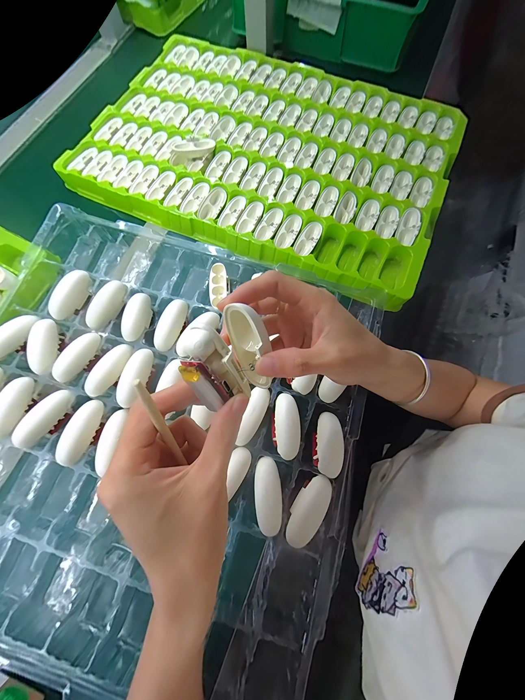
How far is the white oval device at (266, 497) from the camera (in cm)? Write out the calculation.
Edge pixels: (268, 457), (268, 537)
True size ≈ 7.9 cm
Size in pixels = 537 − 457 = 80 px
Focal length ≈ 230 px
Distance = focal length × true size / size in pixels = 230 × 7.9 / 80 = 22.7 cm
